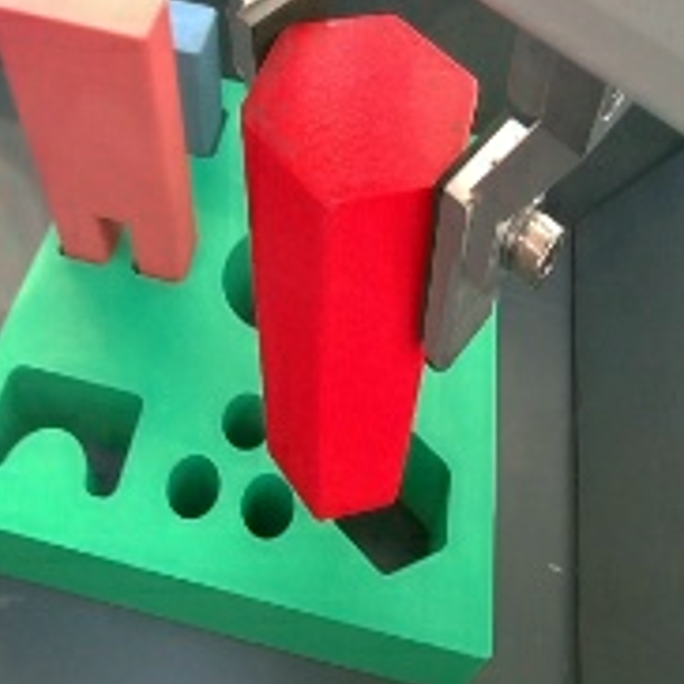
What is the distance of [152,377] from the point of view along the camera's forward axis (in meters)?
0.263

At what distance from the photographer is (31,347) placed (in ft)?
0.869

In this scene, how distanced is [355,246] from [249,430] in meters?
0.178

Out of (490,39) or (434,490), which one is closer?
(434,490)

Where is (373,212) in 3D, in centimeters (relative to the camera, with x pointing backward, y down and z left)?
(-11.3, -1.9, -0.6)

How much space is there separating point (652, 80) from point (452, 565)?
190 mm

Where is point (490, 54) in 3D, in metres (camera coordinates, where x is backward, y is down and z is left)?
(-0.357, -0.131, -0.090)

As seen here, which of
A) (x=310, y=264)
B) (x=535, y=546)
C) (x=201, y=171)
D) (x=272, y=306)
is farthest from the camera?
(x=201, y=171)

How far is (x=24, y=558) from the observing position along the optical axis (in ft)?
0.802

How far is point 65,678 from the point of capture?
25.0cm

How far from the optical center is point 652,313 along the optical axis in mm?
318

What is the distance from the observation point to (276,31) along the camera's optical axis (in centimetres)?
13.8

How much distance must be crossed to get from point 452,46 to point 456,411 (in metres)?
0.186

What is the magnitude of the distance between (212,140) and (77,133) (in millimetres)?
97

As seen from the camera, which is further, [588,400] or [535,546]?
[588,400]

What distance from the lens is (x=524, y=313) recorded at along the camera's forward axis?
363 mm

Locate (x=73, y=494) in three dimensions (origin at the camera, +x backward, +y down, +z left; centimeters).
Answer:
(-23.5, 4.6, 10.9)

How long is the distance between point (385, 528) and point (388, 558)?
0.012 m

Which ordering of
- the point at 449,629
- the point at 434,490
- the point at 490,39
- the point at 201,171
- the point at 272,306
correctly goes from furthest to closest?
1. the point at 490,39
2. the point at 201,171
3. the point at 434,490
4. the point at 449,629
5. the point at 272,306

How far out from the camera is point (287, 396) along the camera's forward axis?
0.527 feet

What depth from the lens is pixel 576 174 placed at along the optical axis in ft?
1.249

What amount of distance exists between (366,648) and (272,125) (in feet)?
0.574

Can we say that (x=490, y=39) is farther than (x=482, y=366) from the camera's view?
Yes
